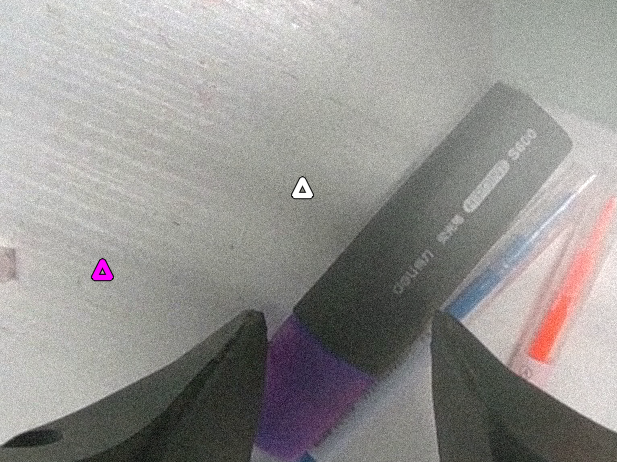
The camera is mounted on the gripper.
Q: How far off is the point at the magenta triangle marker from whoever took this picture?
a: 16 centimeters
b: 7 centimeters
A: a
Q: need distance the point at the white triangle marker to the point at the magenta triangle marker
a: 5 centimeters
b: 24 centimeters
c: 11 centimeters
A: a
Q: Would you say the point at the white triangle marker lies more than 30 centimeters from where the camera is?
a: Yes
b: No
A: b
